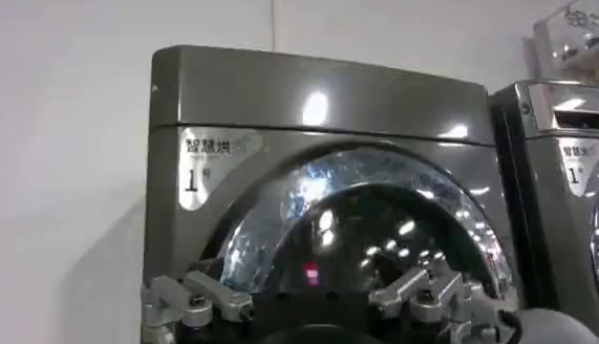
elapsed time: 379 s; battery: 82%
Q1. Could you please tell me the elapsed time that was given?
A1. The elapsed time given is 379 s.

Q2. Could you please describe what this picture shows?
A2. A robot gripper is in front of a dark grey front-loading machine with a round, shiny door and a label with Chinese characters, with a similar machine to its right and a plain pale wall behind.

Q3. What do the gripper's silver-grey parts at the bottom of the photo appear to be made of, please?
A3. They look like metal.

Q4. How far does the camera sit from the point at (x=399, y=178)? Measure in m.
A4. 0.572 metres.

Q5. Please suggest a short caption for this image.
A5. Gripper facing a grey front-loading machine

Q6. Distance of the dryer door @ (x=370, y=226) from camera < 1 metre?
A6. Yep.

